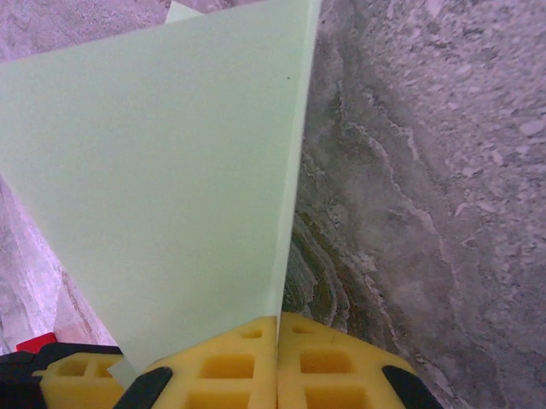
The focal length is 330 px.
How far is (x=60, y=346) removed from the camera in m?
0.142

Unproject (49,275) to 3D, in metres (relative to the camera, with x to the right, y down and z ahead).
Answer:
(-0.211, 0.066, 0.309)

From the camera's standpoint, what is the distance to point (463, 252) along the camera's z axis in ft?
0.249

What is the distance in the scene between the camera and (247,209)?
93 mm

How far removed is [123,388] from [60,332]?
0.236 metres

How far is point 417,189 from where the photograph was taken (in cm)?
8.1

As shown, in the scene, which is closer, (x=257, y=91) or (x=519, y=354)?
(x=519, y=354)

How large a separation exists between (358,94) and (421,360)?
7.2 centimetres

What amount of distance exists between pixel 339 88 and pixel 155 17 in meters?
0.098

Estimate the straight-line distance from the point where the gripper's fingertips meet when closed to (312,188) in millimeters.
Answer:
42

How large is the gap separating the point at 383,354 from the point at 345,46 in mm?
75

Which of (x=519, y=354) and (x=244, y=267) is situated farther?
(x=244, y=267)

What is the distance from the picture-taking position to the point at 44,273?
0.317 m

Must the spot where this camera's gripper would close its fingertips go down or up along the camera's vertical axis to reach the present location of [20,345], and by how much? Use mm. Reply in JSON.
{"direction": "down", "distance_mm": 94}

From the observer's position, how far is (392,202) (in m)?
0.085

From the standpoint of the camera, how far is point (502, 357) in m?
0.074

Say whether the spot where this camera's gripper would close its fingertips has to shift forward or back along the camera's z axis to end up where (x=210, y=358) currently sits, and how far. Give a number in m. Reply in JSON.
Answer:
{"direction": "back", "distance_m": 0.023}

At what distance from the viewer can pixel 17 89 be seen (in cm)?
8.9

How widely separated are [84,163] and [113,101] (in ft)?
0.061

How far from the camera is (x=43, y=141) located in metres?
0.089

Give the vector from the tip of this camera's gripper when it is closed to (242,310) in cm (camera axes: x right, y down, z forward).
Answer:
(-1.0, -0.6, 0.0)

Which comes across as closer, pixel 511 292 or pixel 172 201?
pixel 511 292

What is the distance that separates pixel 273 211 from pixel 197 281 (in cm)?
2.9

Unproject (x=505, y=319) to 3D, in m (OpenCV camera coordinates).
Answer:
(0.051, 0.025, 0.072)

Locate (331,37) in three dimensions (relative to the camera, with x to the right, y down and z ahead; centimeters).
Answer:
(1.6, -4.6, 9.0)
